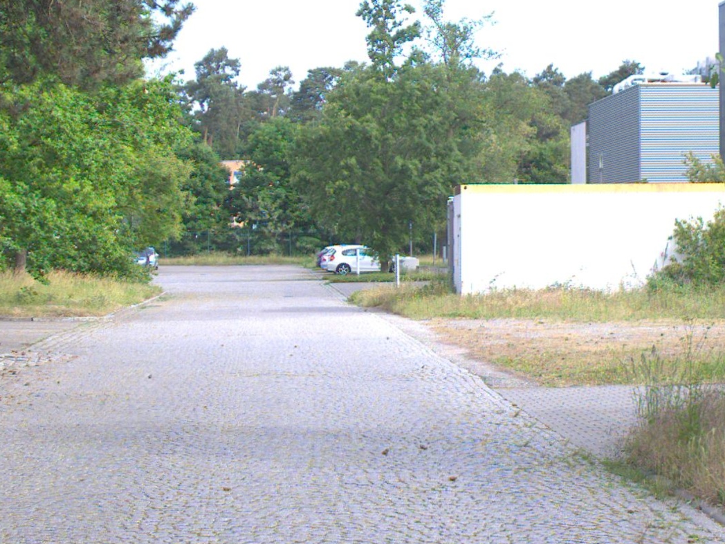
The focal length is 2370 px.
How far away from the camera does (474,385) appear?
25.5m

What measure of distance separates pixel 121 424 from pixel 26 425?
828 mm

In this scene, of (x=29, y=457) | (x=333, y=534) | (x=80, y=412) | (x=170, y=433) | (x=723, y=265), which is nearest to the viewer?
(x=333, y=534)

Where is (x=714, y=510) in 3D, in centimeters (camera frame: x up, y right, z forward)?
(-146, 218, 1463)

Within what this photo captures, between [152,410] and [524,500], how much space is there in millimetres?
7643

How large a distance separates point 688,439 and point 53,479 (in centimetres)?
445

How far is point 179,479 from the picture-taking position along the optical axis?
51.1ft

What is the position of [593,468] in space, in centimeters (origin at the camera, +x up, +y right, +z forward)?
(-139, 164, 1684)

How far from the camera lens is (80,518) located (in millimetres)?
13398

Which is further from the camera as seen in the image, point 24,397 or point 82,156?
point 82,156

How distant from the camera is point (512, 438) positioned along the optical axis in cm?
1868

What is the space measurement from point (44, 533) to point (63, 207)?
38.5 m

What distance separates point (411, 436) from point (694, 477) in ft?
13.3

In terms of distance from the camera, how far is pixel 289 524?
42.8 ft

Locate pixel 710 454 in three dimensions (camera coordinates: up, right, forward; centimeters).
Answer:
(-118, 227, 1543)

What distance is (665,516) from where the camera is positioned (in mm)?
14151

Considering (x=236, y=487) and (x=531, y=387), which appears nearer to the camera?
(x=236, y=487)

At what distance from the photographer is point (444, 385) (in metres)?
25.6

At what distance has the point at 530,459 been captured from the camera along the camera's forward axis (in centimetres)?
1721

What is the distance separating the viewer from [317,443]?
60.5 feet

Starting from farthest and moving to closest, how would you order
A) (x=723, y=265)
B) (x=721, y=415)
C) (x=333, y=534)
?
(x=723, y=265)
(x=721, y=415)
(x=333, y=534)

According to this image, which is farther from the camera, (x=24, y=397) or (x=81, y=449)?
(x=24, y=397)

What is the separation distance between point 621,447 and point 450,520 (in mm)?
5193
